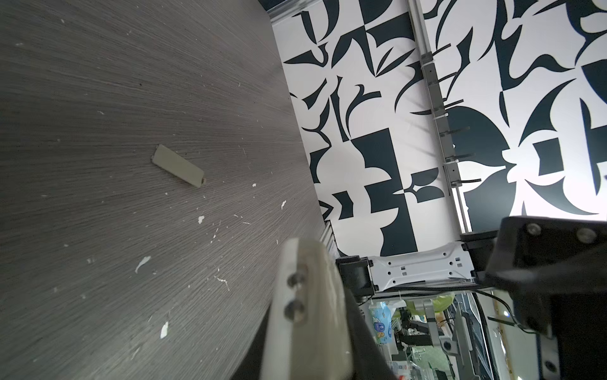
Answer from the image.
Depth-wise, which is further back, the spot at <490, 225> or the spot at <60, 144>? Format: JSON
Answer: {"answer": "spot at <490, 225>"}
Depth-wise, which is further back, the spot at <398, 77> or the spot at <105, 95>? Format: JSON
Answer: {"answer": "spot at <398, 77>"}
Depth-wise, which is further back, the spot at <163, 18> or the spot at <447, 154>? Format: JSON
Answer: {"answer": "spot at <447, 154>"}
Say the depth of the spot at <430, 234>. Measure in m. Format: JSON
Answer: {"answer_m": 0.736}
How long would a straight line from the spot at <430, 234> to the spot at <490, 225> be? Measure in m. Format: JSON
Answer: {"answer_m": 0.176}
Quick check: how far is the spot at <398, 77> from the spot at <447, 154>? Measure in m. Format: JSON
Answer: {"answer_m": 0.280}
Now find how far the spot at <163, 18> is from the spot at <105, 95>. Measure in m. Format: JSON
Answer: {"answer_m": 0.152}
